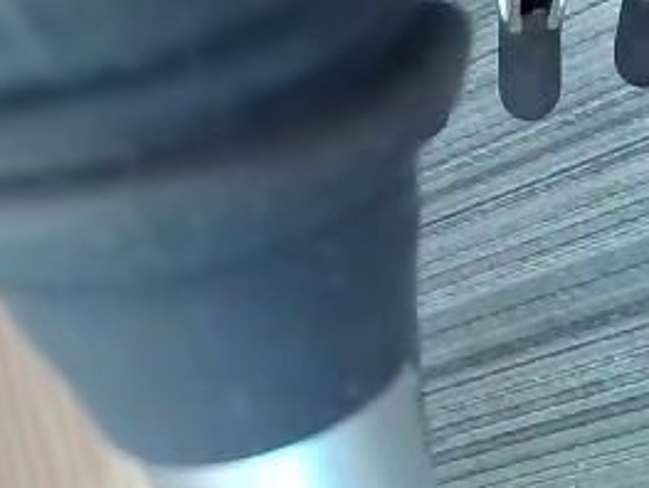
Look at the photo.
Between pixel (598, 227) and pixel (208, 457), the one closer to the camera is pixel (208, 457).
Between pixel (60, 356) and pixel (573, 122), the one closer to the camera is pixel (60, 356).
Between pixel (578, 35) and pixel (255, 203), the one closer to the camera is pixel (255, 203).
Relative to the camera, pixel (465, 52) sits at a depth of 5.4 centimeters.
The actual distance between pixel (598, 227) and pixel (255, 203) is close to 56.5 centimeters.
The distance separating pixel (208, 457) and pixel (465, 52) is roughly 3.4 centimeters.
